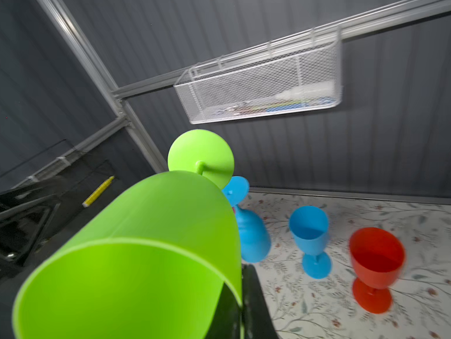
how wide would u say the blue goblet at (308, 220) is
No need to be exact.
65 millimeters
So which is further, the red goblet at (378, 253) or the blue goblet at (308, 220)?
The blue goblet
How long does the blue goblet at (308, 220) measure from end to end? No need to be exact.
185 millimeters
